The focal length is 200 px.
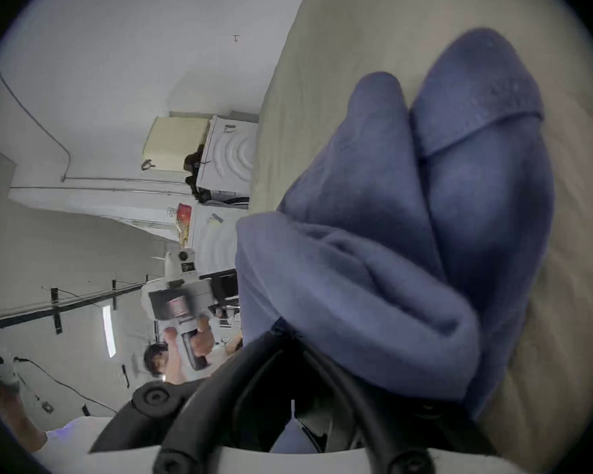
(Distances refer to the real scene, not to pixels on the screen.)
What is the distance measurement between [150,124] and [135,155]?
2.269 feet

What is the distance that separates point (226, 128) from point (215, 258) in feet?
2.85

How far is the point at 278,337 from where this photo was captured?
0.08 meters

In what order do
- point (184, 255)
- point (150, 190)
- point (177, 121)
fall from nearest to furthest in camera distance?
point (184, 255) → point (177, 121) → point (150, 190)

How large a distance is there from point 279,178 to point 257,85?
3.775ft

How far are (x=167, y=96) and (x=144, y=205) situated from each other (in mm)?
1185

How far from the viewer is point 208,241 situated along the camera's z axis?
105.5 cm

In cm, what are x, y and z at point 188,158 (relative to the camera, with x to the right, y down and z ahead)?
(-69.7, -50.2, 109.2)

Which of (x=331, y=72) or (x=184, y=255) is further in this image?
(x=184, y=255)

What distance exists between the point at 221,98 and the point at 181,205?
79.8 centimetres

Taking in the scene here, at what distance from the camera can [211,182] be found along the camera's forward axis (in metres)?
1.09

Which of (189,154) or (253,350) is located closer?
(253,350)

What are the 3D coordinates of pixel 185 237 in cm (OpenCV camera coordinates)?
(-66.5, 0.5, 107.2)

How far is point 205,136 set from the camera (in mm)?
1209

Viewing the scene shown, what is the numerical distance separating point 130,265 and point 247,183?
3.75 m

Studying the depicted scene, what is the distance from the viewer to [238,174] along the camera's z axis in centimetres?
114.9

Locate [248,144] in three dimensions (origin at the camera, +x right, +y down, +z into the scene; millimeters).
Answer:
(-319, -615, 1198)

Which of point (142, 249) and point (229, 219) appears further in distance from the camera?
point (142, 249)

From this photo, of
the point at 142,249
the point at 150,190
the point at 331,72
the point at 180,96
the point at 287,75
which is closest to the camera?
the point at 331,72

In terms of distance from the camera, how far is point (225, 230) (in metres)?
1.09

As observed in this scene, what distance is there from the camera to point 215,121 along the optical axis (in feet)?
3.79

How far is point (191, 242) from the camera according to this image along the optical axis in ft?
3.37

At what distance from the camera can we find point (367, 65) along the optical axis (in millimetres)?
86
